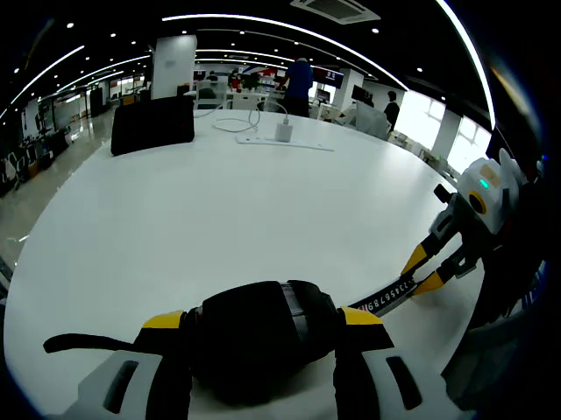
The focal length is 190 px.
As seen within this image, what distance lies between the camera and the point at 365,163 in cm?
52.0

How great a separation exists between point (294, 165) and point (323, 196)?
11.2cm

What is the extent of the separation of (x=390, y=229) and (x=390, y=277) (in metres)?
0.108

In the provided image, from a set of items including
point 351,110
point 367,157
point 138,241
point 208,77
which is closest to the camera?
point 138,241

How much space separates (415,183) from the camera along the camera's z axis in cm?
53.4

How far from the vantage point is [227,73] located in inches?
184.32

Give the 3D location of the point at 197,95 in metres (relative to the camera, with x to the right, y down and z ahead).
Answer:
(-1.101, -1.916, 2.214)

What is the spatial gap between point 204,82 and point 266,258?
10.024ft

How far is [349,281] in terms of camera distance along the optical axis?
18.2cm

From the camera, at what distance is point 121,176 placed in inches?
10.21

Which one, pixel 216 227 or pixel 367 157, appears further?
pixel 367 157

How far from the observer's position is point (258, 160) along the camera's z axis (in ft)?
1.204

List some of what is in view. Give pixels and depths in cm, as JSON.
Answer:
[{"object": "black tape measure case", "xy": [263, 337], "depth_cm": 5.5}, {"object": "blade", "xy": [386, 300], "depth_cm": 15.7}]

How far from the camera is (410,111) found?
3.669 metres

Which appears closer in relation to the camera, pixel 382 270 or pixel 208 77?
pixel 382 270

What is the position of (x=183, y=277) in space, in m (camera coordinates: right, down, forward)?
(-0.080, 0.052, 0.155)

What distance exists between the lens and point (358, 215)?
27.9 cm

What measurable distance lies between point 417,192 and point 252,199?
1.770 ft
